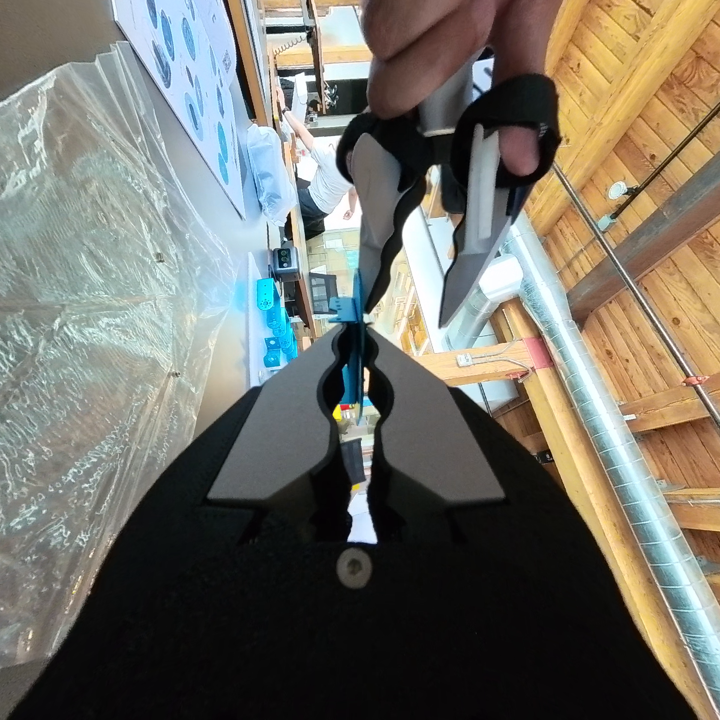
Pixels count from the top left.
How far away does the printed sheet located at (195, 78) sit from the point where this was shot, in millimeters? 334 mm
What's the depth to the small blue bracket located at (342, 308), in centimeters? 13.5 cm
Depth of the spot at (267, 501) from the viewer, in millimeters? 63 mm
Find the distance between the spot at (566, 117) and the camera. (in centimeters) 297.2 cm
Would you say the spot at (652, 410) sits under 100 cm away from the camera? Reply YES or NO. NO
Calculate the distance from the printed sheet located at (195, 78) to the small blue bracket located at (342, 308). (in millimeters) 392 mm
